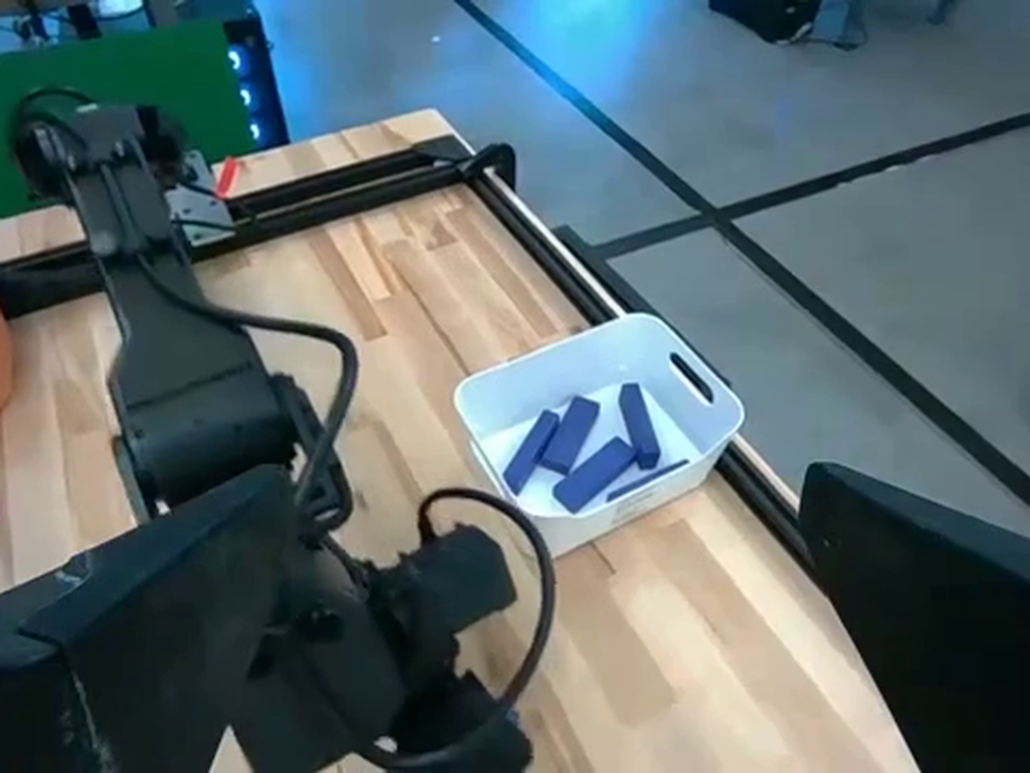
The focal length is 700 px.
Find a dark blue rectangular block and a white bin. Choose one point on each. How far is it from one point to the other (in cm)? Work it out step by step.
Dark blue rectangular block: pixel (578, 419), depth ≈ 59.8 cm
White bin: pixel (625, 351), depth ≈ 60.7 cm
Offset in the image plane ≈ 7.3 cm
Depth offset = 60.7 − 59.8 = 0.9 cm
Distance = √(offset in the image plane² + depth offset²) = √(7.3² + 0.9²) = 7.4 cm
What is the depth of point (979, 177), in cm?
238.6
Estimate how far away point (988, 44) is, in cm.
304.6
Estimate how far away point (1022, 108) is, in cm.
269.3
